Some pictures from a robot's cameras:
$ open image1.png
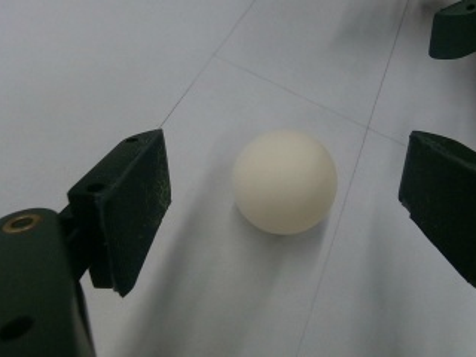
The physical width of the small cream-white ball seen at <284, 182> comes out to 38 mm.
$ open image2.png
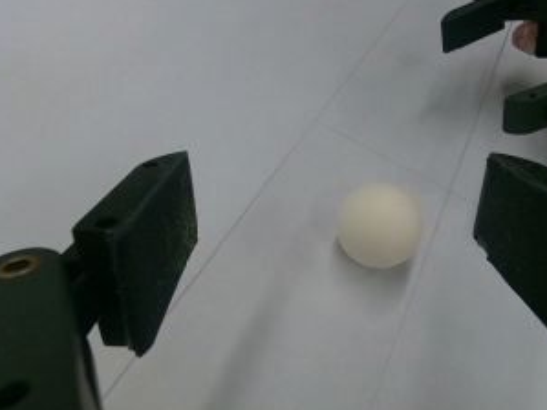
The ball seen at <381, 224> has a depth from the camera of 170 mm.
